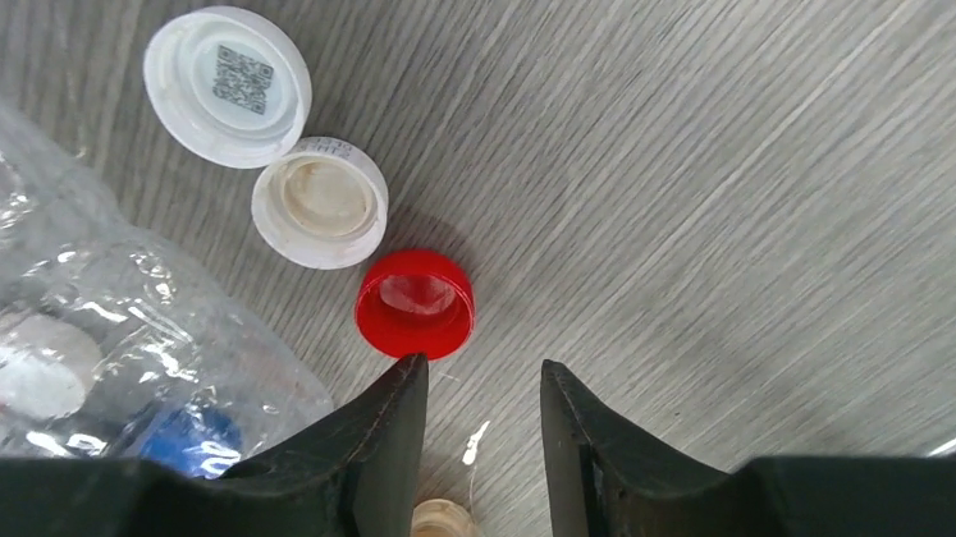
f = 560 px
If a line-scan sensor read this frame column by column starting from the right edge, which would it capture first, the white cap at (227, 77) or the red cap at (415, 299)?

the red cap

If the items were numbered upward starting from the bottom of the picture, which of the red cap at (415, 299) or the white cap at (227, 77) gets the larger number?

the white cap

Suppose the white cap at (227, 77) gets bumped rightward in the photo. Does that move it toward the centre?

yes

